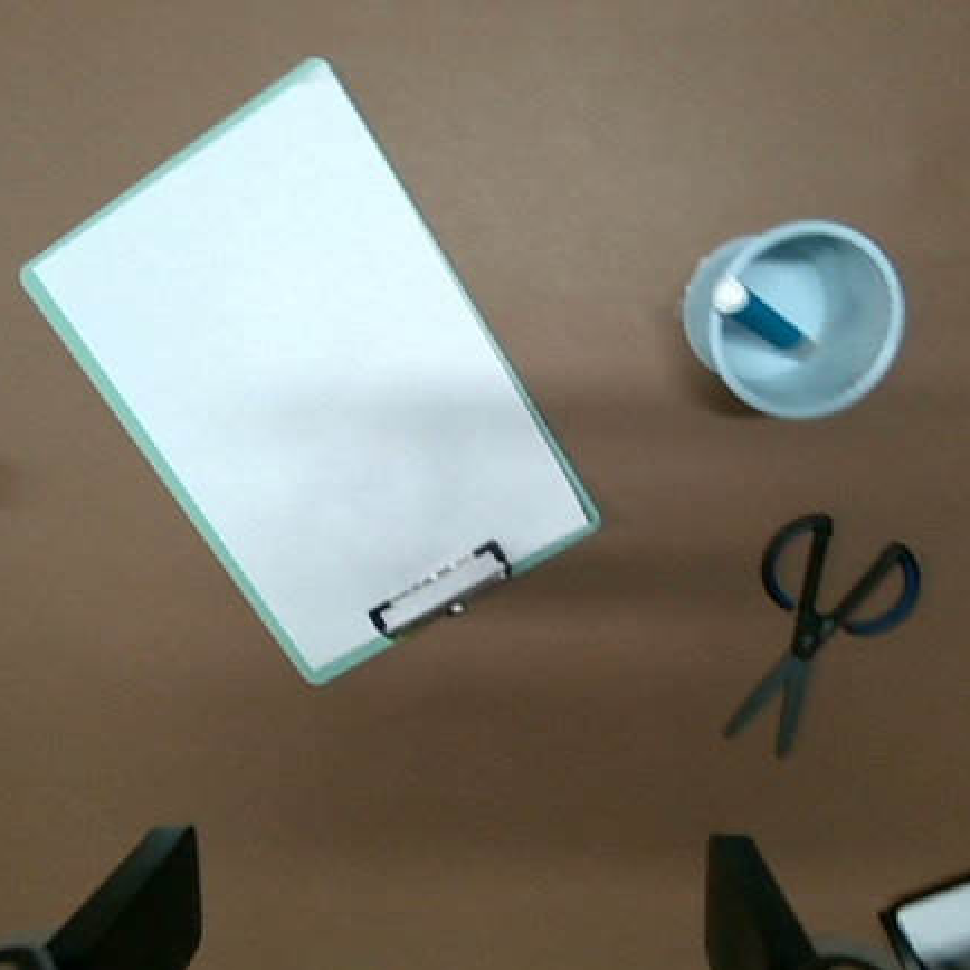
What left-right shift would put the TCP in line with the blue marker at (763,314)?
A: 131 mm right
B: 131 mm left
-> A
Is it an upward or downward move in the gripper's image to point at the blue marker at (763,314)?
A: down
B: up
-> B
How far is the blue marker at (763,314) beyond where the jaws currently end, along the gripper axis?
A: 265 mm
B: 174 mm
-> A
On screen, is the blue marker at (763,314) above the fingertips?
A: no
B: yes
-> B
